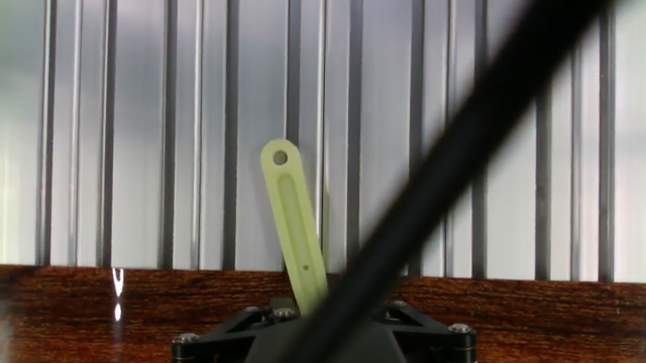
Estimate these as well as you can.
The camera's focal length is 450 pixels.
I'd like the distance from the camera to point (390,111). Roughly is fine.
29 centimeters
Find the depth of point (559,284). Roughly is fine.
29 centimeters
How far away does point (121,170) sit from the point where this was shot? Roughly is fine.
30 centimeters
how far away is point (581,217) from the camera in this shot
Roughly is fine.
29 centimeters
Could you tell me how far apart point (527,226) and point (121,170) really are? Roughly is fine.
26 centimeters
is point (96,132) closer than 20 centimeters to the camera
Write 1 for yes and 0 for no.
0
